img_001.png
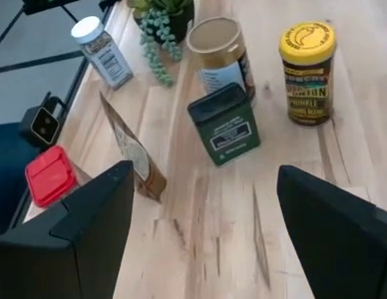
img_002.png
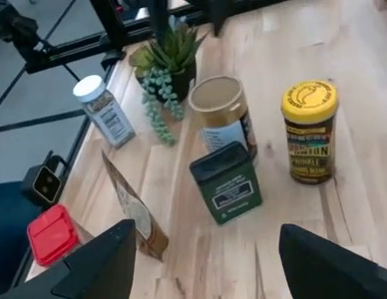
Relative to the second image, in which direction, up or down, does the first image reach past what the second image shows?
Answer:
down
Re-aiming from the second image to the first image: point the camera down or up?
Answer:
down
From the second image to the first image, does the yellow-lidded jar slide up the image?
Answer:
yes
